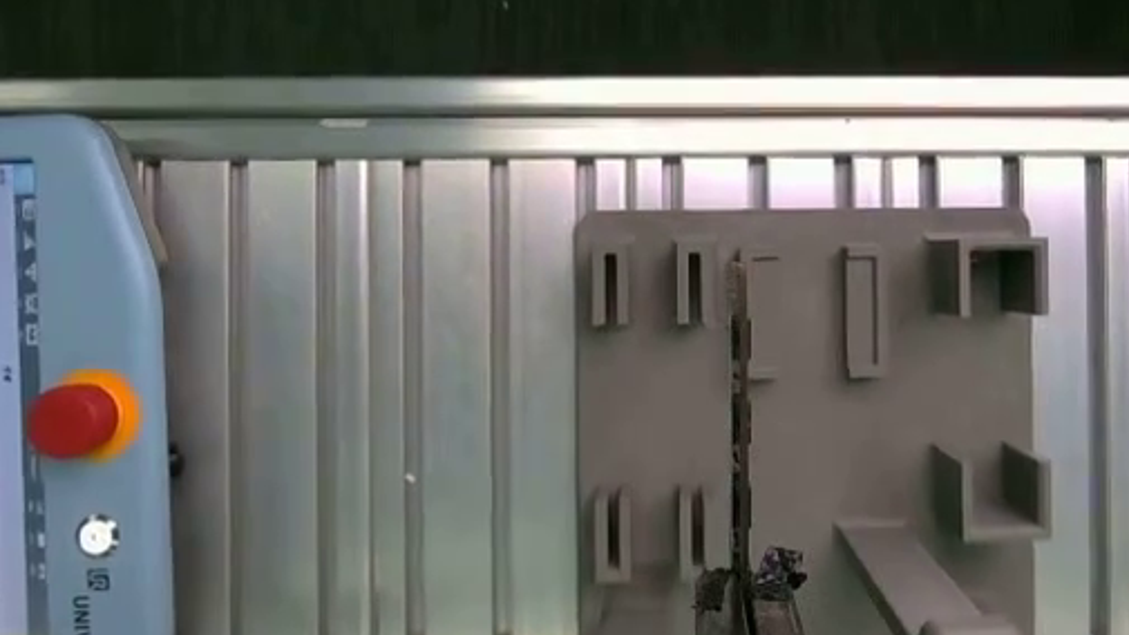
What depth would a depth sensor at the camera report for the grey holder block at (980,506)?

Approximately 39.3 cm

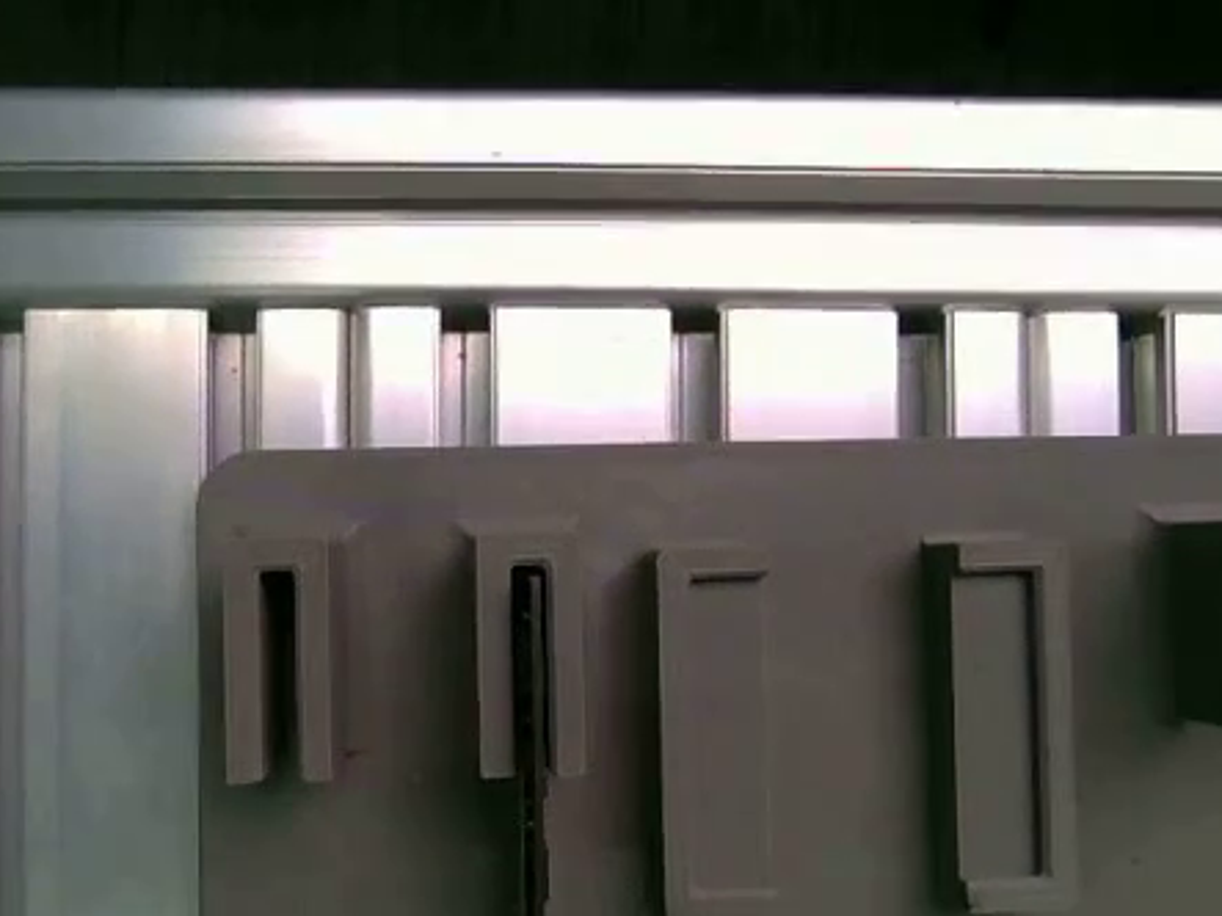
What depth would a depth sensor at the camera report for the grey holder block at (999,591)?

Approximately 17.3 cm

